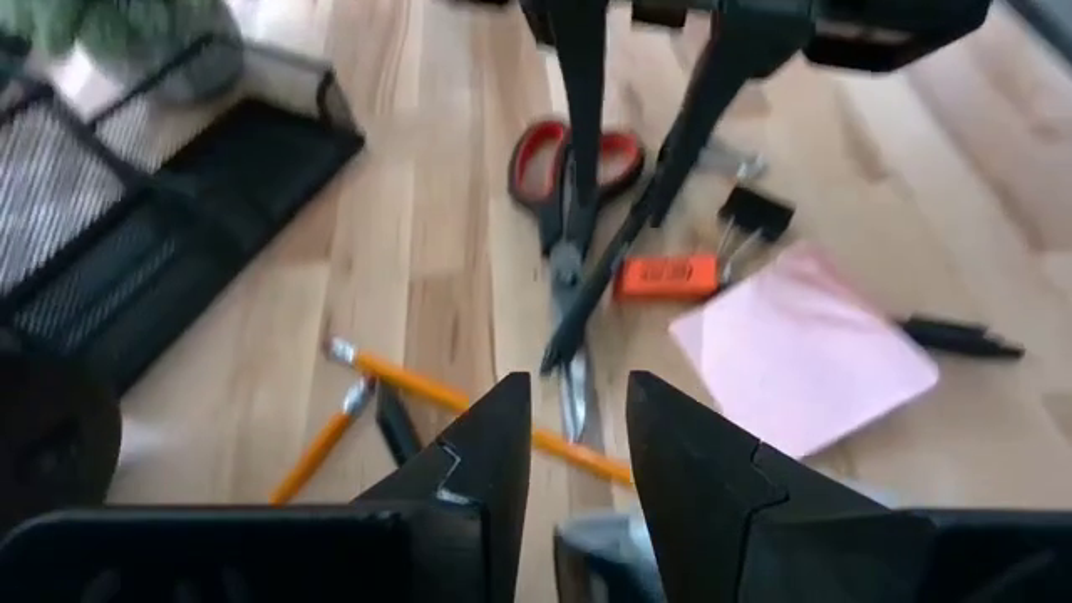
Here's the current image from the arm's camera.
What's the real length of the orange eraser near x=679, y=277, longest dimension, in mm? Answer in JSON. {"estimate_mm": 46}
How much is the distance from the pencil near x=448, y=399 to the orange eraser near x=679, y=277, in mm? Answer in JSON. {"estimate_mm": 120}
